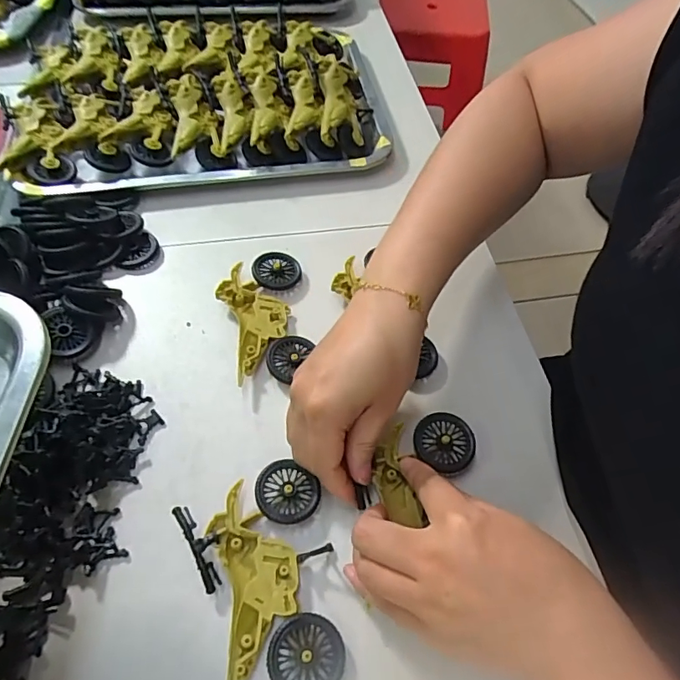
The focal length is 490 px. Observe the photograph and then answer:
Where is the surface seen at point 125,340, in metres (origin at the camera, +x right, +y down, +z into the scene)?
(-0.157, 0.001, 0.356)

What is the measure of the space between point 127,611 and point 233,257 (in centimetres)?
26.5

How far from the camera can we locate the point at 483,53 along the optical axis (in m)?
1.334

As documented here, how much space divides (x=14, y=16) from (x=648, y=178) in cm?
67.7

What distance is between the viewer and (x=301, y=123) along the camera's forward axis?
1.488 ft

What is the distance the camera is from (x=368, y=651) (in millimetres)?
248

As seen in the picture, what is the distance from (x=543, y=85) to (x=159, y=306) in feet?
1.016

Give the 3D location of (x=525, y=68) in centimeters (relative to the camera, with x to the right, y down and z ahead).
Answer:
(12.4, -18.2, 33.0)

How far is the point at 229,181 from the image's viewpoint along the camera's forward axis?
43.9 centimetres

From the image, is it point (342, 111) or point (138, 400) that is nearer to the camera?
point (138, 400)

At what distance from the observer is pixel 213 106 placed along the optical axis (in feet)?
1.546

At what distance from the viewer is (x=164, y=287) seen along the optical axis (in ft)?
1.277

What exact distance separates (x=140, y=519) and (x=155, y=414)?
67mm

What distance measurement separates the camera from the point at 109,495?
29.0 cm

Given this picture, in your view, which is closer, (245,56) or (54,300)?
(54,300)

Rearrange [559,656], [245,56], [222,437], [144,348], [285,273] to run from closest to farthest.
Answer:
1. [559,656]
2. [222,437]
3. [144,348]
4. [285,273]
5. [245,56]

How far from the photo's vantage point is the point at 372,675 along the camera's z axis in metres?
0.243

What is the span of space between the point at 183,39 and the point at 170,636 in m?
0.537

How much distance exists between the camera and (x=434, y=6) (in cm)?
125.2

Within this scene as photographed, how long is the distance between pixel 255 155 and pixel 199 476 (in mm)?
296

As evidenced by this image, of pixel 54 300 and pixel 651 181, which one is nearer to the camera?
pixel 651 181

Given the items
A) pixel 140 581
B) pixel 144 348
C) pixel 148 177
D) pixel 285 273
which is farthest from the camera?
pixel 148 177

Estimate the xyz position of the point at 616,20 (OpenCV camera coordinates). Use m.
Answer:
(0.162, -0.187, 0.289)
